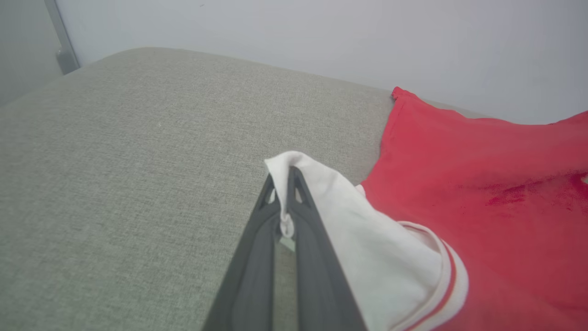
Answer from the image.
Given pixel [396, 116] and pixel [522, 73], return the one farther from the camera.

Pixel [522, 73].

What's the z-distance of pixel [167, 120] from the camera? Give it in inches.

9 in.

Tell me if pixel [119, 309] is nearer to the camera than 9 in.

Yes.

